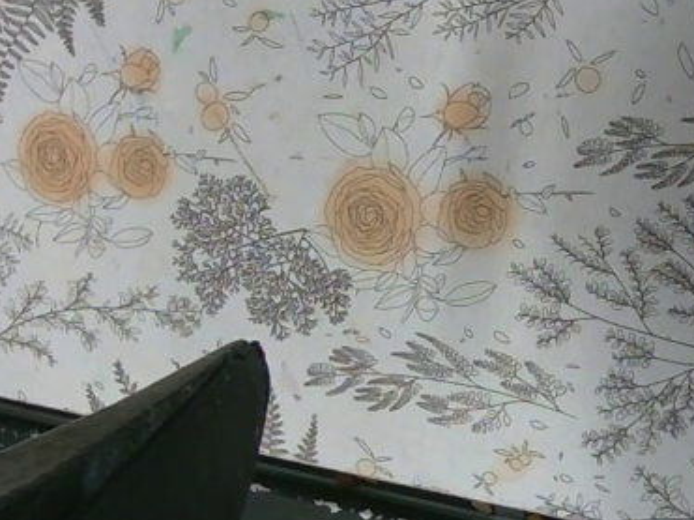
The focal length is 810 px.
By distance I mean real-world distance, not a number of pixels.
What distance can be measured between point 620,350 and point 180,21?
21.8cm

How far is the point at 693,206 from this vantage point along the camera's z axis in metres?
0.270

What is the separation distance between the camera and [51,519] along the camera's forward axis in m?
0.087

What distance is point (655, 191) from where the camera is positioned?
275 mm

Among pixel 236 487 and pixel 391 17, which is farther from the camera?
pixel 391 17

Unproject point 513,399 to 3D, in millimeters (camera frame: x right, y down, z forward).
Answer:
(65, 54, 308)

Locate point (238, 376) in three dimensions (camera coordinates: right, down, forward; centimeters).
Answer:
(-1.7, 1.9, 14.0)

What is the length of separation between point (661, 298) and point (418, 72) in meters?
0.124

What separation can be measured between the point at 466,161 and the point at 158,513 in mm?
216

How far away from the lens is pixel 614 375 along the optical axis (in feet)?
0.952

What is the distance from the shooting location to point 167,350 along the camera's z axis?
36.8 centimetres

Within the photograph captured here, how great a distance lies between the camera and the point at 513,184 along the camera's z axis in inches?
11.66

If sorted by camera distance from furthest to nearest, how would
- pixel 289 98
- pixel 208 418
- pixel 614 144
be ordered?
pixel 289 98 → pixel 614 144 → pixel 208 418

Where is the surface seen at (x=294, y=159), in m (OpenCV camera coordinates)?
(-0.019, -0.040, 0.331)

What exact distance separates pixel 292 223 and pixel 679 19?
167 mm

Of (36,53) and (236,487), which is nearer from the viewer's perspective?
(236,487)

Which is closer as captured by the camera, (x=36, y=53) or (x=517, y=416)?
(x=517, y=416)

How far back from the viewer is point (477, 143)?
300 mm

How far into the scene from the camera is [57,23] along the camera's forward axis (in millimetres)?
367

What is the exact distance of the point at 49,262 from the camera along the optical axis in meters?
0.386

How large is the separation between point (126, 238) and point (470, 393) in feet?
0.533

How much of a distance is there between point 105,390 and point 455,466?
6.41 inches

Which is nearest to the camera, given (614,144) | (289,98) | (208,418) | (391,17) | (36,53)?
(208,418)
